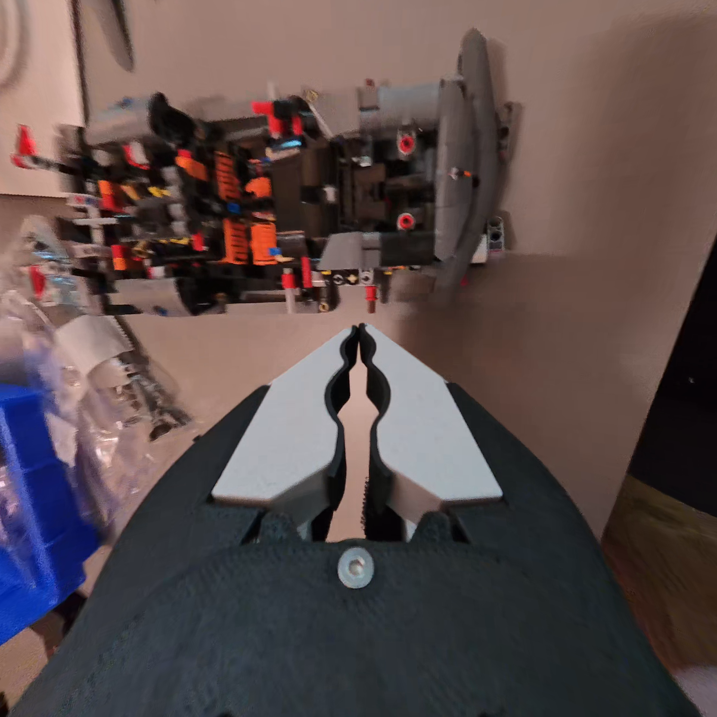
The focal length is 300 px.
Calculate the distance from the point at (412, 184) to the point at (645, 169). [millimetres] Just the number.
110
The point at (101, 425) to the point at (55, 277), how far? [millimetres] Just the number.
125
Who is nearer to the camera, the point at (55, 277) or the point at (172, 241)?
point at (172, 241)
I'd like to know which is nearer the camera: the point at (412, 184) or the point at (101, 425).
point at (412, 184)
